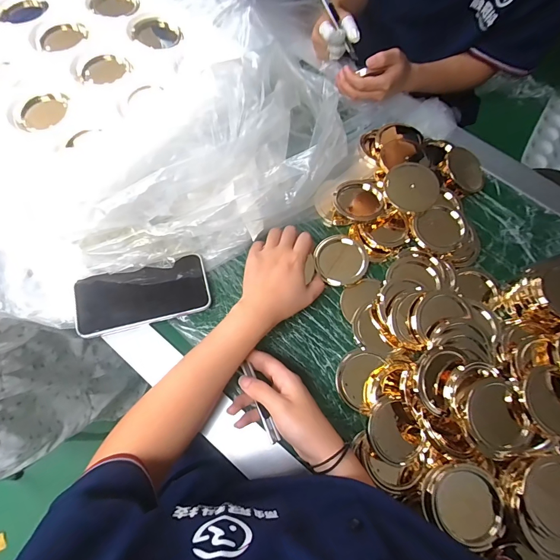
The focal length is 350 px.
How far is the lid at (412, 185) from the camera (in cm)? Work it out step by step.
Edge pixels: (384, 188), (440, 188)
True size ≈ 7.4 cm
Apparent size = 440 - 384 = 56 px
Depth = focal length × true size / apparent size = 350 × 7.4 / 56 = 46.2 cm
